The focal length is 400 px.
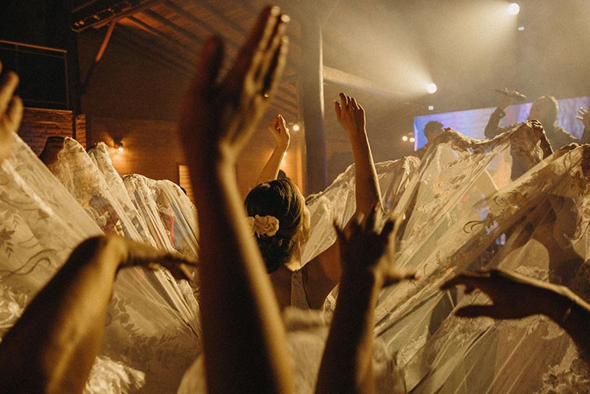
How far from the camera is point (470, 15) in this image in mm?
7030

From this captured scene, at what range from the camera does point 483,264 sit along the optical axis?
142 cm

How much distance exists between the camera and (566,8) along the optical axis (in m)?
6.09

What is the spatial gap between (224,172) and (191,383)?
19.6 inches

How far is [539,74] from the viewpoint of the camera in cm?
656

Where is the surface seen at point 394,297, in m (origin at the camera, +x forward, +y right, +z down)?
(1.42, 0.36, 0.36)

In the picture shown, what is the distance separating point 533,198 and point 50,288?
140 centimetres

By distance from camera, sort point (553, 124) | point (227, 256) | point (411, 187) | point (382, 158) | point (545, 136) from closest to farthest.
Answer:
point (227, 256)
point (545, 136)
point (411, 187)
point (553, 124)
point (382, 158)

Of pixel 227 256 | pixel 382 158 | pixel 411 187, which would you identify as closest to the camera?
pixel 227 256

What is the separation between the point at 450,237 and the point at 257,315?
111cm

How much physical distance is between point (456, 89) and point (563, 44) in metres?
2.02

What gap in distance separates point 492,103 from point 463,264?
6982mm

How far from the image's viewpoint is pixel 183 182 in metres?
9.27

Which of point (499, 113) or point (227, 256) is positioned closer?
point (227, 256)

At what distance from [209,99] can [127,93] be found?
30.0ft

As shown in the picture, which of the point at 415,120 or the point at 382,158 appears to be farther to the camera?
the point at 382,158

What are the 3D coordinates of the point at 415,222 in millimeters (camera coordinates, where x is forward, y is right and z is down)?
(1744, 533, 114)

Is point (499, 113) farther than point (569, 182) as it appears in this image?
Yes

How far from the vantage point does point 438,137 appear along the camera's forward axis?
2043 millimetres

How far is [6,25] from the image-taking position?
936 cm

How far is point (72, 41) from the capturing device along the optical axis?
8145mm

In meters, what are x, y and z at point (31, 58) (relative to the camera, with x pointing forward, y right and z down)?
(7.83, -4.99, -2.62)

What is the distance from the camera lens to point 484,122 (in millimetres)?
6984
